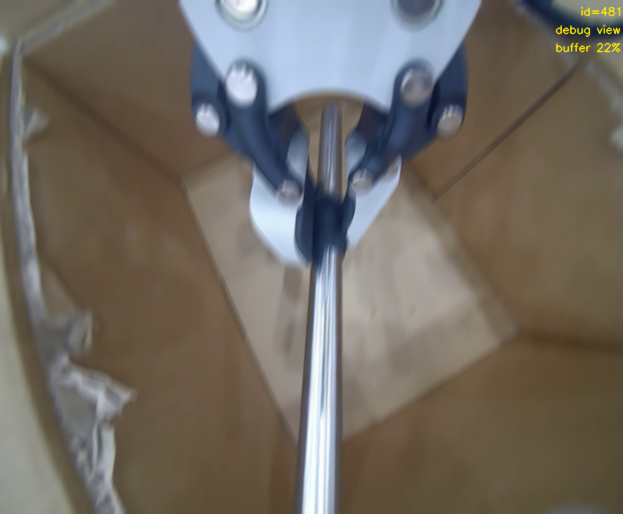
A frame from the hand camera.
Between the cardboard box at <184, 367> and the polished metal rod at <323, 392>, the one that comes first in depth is the polished metal rod.
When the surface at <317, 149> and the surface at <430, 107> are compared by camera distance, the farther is the surface at <317, 149>.
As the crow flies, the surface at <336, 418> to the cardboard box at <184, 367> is 8.0 cm.
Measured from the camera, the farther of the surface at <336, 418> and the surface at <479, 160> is the surface at <479, 160>.
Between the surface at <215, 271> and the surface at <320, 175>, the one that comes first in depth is the surface at <320, 175>.
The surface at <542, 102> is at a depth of 11.2 cm.
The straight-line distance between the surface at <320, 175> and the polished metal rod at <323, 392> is 10.7 cm.
